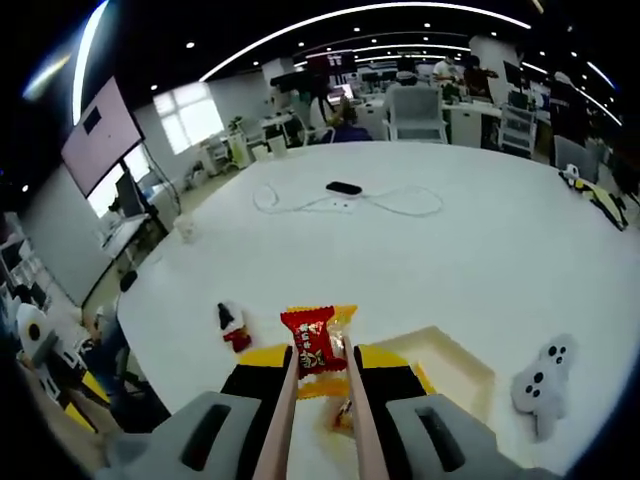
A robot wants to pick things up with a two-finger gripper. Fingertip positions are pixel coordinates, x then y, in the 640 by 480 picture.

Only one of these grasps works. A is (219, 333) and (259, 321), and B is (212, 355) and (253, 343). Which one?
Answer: A

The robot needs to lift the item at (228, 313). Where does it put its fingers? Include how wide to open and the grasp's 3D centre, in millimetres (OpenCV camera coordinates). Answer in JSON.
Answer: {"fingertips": [[223, 345], [247, 309]], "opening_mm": 76, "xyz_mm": [-148, 134, 316]}

